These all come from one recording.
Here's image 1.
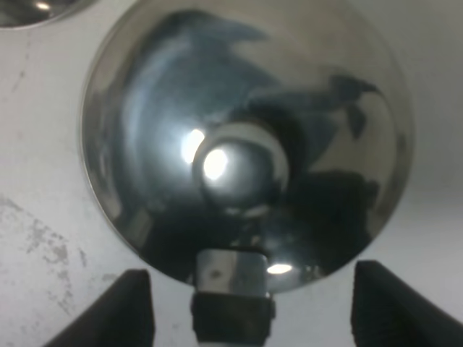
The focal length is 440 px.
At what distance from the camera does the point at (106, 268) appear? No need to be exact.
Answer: ~198 millimetres
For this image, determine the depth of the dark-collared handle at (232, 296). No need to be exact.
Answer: ~100 millimetres
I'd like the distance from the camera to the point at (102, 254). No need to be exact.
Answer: ~197 millimetres
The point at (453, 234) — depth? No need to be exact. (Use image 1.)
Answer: ~193 millimetres
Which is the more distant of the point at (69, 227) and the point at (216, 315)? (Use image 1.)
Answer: the point at (69, 227)
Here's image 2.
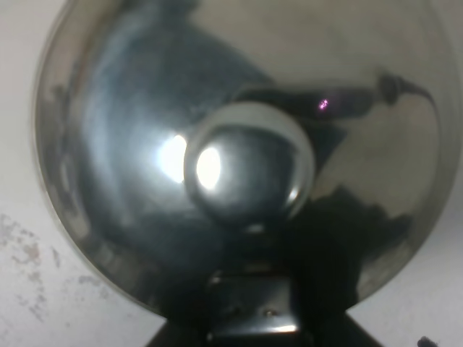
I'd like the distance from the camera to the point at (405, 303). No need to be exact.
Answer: ~178 millimetres
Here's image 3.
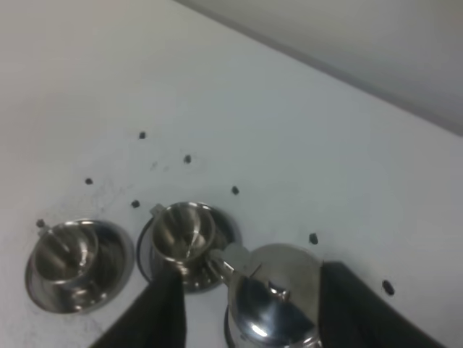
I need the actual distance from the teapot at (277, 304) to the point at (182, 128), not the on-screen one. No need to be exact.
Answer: ~276 millimetres
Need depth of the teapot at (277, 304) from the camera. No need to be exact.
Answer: ~288 millimetres
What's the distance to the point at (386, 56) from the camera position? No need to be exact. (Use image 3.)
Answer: ~520 millimetres
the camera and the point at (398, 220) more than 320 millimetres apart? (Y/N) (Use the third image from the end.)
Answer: N
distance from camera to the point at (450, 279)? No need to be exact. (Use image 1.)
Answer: ~196 millimetres
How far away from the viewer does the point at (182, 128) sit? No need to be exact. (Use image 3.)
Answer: ~510 millimetres
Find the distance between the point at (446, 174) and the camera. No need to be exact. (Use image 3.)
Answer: ~449 millimetres
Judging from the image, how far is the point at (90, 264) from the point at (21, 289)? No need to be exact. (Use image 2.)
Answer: ~35 millimetres
